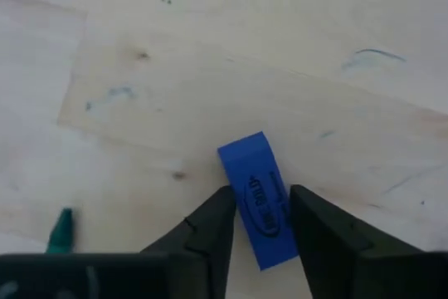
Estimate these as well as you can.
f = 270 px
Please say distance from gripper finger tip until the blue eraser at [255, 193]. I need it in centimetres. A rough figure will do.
about 2 centimetres
